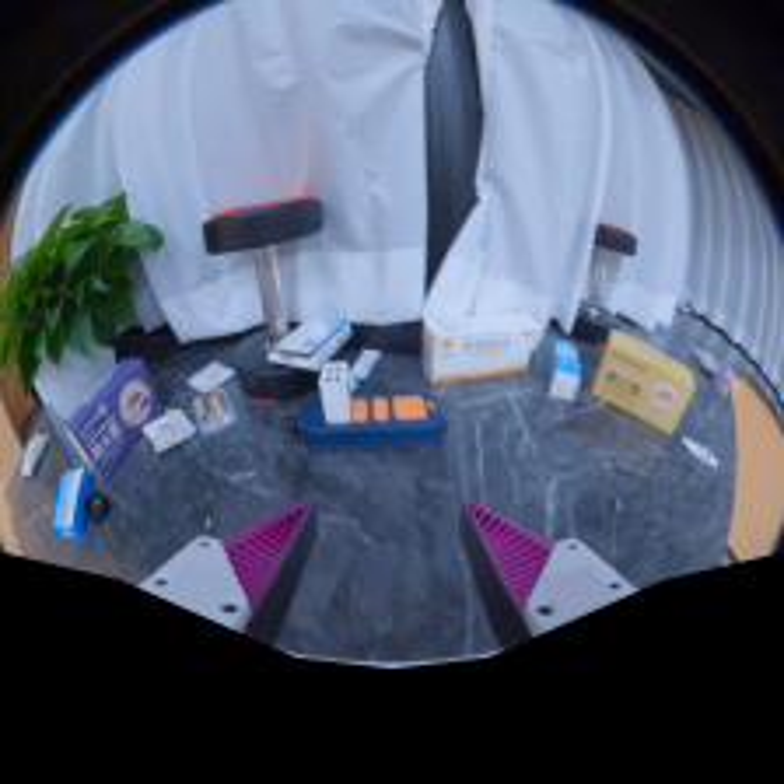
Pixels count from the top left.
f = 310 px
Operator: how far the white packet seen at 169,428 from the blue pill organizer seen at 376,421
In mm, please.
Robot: 303
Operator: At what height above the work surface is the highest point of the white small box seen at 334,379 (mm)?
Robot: 84
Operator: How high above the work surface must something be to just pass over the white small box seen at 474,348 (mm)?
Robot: 79
